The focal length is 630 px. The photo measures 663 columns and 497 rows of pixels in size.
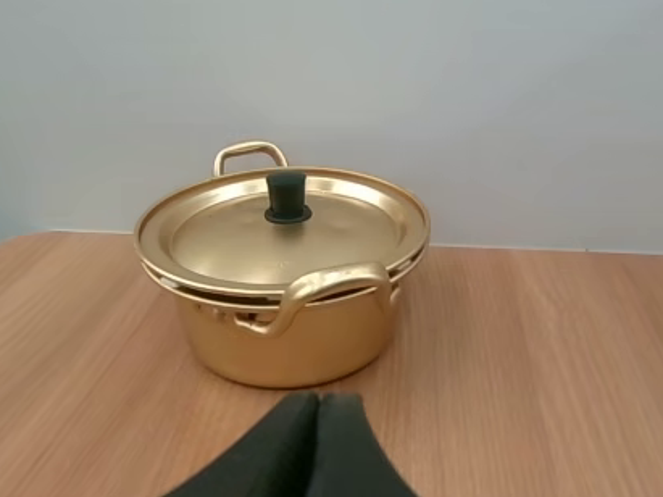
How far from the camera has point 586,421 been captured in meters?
0.317

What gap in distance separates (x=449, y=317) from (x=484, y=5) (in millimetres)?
208

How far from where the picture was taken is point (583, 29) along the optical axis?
0.408m

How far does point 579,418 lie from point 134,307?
293mm

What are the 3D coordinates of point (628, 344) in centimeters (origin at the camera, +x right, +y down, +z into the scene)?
(18.5, 6.0, 37.4)

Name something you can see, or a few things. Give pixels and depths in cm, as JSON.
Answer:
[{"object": "gold lid", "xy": [252, 238], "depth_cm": 35.2}, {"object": "shiny gold metal pot", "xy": [286, 334], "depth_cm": 32.6}]

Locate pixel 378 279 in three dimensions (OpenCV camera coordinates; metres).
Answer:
(0.024, 0.016, 0.309)

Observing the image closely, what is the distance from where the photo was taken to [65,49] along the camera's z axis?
1.547 ft

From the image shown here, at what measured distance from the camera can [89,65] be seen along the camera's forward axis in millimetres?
474

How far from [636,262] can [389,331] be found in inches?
8.87

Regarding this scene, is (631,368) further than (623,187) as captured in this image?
No

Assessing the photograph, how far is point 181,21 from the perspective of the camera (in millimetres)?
448

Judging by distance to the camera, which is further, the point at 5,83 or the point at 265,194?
the point at 5,83

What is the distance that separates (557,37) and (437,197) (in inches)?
5.63

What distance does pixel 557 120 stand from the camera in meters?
0.439

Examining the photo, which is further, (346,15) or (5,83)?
(5,83)

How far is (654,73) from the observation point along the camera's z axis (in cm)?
41.3

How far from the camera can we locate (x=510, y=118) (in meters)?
0.444
